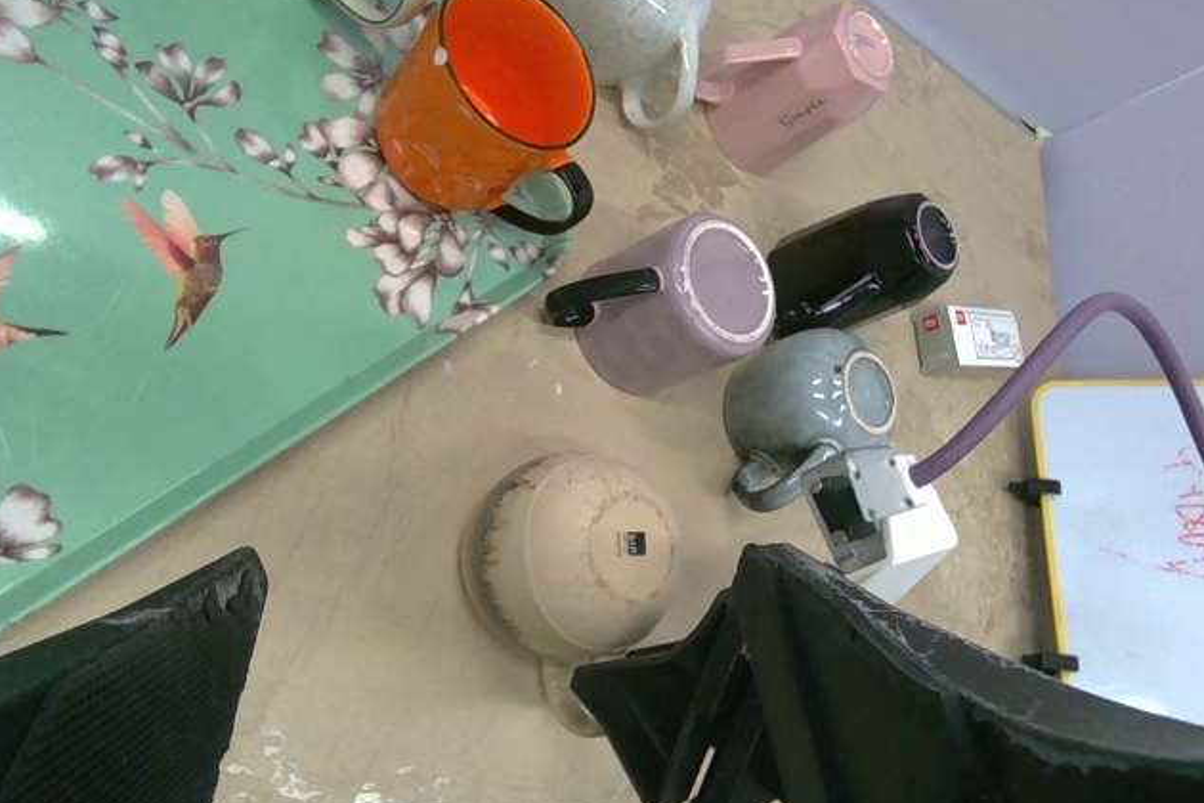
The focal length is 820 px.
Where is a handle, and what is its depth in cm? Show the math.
Position in the image: (568, 306)
Edge pixels: (547, 317), (658, 272)
Size in pixels = sqrt((658 - 547)**2 + (317 - 272)**2) = 120 px
Physical size ~ 6.6 cm
Distance from the camera = focal length * physical size / size in pixels = 820 * 6.6 / 120 = 45.1 cm
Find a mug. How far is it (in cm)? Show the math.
Position in the image: (450, 102)
Edge pixels: (397, 72), (587, 124)
Size in pixels = sqrt((587 - 397)**2 + (124 - 72)**2) = 197 px
Physical size ~ 9.5 cm
Distance from the camera = focal length * physical size / size in pixels = 820 * 9.5 / 197 = 39.5 cm
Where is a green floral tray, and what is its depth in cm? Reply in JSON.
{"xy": [27, 121], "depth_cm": 34.0}
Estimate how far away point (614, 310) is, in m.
0.459
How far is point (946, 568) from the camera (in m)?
0.665
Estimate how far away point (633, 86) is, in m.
0.526
